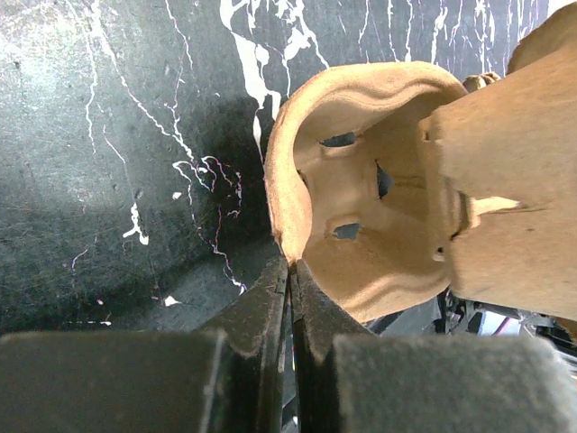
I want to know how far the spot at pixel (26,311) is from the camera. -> Looks like 12.1cm.
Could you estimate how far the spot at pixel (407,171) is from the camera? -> I'd say 18.9cm.
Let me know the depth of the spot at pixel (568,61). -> That's 10.7cm.
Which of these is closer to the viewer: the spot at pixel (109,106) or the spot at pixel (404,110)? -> The spot at pixel (109,106) sits closer.
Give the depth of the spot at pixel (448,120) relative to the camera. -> Estimated at 13.1cm.
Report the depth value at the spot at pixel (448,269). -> About 14.0cm from the camera.
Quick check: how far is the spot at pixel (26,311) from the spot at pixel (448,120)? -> roughly 15.0cm
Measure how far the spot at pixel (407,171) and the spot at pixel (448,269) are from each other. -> About 6.4cm apart.
